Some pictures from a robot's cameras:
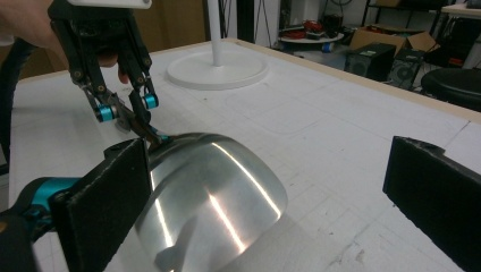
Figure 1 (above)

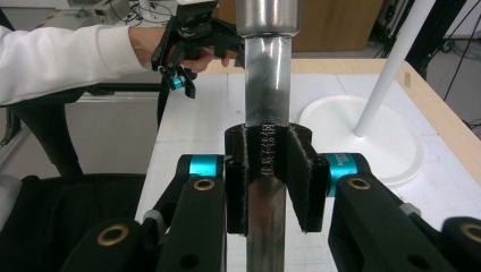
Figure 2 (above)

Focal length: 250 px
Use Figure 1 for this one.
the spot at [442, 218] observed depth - 2.6 inches
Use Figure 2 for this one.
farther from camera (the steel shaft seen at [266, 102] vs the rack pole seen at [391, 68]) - the rack pole
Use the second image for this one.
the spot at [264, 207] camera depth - 4.3 inches
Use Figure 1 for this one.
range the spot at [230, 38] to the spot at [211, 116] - 21.7 inches
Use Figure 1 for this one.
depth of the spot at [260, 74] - 18.4 inches
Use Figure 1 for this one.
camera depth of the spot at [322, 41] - 119.3 inches
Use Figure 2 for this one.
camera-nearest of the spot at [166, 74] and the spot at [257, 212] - the spot at [257, 212]
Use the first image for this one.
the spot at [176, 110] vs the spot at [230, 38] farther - the spot at [230, 38]
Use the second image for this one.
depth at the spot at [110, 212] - 17.7 inches
